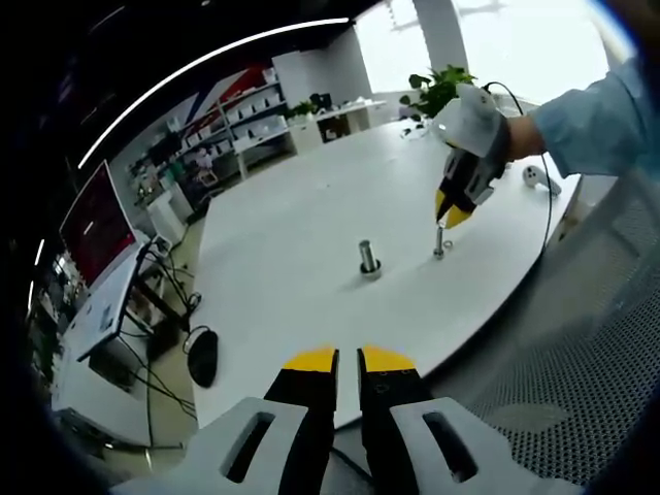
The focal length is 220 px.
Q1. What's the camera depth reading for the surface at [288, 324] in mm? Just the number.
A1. 342

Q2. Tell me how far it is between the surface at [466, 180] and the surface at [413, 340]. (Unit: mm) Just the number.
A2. 231

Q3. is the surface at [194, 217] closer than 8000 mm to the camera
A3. yes

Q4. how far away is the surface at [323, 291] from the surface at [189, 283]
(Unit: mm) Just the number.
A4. 2285

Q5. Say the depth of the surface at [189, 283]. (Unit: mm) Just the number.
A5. 1945

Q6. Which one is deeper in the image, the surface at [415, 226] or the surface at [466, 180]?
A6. surface at [415, 226]

